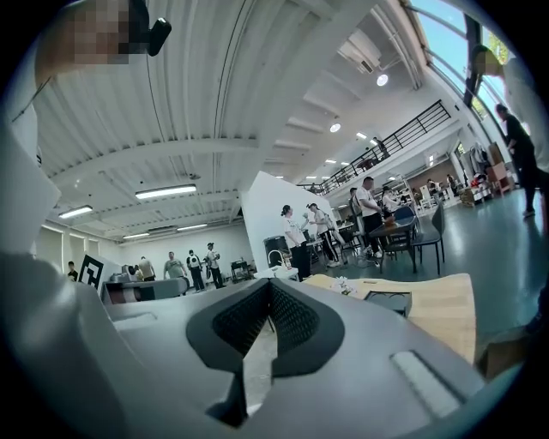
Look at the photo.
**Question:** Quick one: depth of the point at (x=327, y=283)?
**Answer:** I'd say 1.08 m.

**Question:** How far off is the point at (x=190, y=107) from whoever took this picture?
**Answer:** Around 1.04 m.

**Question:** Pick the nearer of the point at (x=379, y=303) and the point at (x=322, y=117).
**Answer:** the point at (x=379, y=303)

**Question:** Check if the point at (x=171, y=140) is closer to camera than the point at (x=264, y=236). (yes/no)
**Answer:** yes

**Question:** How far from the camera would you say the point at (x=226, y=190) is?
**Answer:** Maybe 3.38 m.

